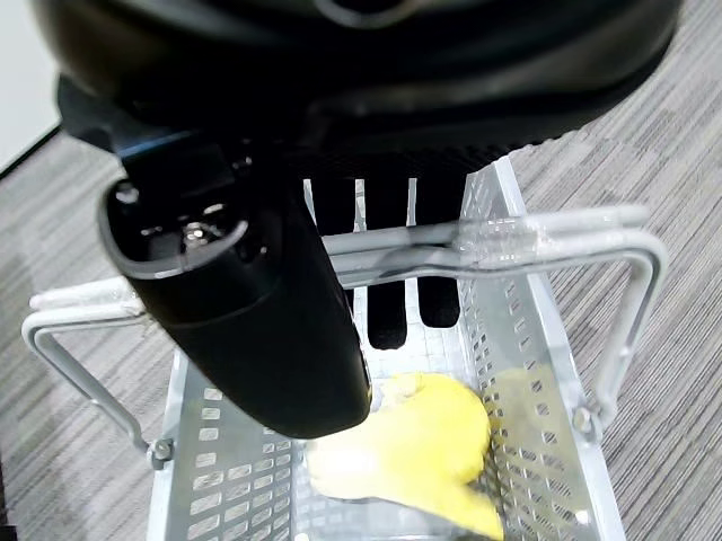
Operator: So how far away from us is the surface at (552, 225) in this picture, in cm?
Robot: Close to 9.0 cm.
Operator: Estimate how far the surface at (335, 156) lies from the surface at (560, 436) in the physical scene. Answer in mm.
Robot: Straight line: 201 mm.
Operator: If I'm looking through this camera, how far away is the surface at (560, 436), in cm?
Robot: Close to 18.7 cm.
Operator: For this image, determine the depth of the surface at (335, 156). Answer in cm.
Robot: 6.1 cm, roughly.
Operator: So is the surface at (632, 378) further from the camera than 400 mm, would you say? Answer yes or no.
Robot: Yes.
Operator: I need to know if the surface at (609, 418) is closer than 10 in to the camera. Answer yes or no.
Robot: Yes.
